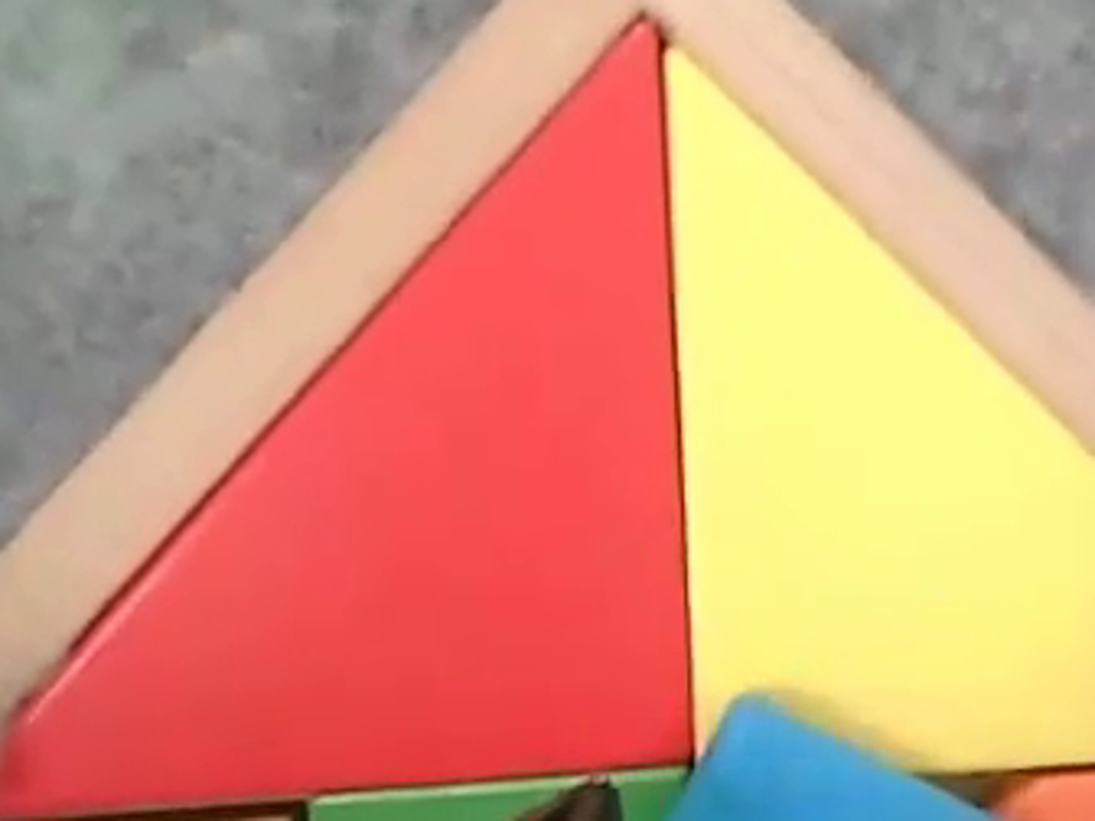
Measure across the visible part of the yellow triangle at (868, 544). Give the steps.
Real size: about 4.5 cm
Edge pixels: (694, 721), (1024, 388)
Size in the image = sqrt((1024 - 694)^2 + (721 - 388)^2) = 469 px
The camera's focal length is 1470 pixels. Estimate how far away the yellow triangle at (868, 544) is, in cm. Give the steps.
Depth = focal length * real size / size in the image = 1470 * 4.5 / 469 = 14.1 cm
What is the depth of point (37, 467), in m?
0.138
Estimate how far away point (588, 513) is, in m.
0.135
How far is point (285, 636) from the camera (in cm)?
13.3
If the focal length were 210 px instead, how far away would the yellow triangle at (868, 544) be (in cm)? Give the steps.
Depth = focal length * real size / size in the image = 210 * 4.5 / 469 = 2.0 cm
